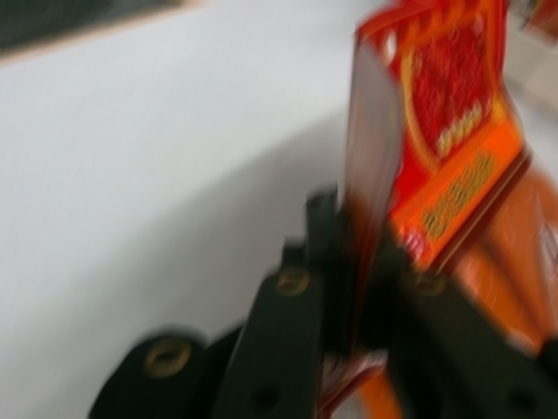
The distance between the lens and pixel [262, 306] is 6.6 centimetres.
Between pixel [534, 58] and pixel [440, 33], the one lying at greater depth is pixel [534, 58].
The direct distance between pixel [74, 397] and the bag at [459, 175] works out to 18.2 centimetres.
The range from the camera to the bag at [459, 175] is 15.0 centimetres.
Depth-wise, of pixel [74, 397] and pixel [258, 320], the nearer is pixel [258, 320].
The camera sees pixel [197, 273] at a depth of 19.7 centimetres.
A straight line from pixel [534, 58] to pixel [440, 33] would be 22.0 centimetres long.
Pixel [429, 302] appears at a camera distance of 6.6 centimetres.
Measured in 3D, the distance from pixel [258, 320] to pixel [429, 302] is 3.0 centimetres.
